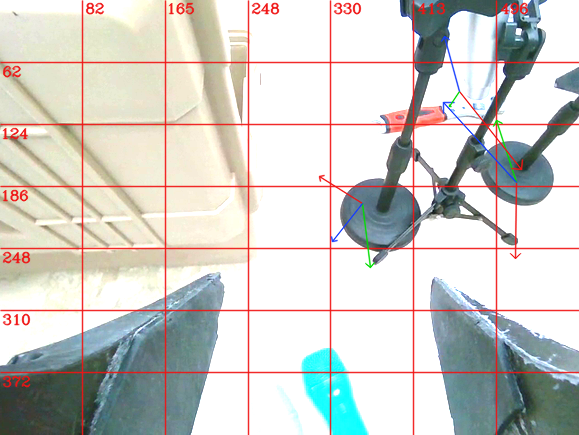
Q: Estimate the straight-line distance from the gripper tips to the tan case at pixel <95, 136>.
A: Approximately 11.6 centimeters.
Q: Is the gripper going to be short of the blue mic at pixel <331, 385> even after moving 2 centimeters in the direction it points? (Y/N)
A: Y
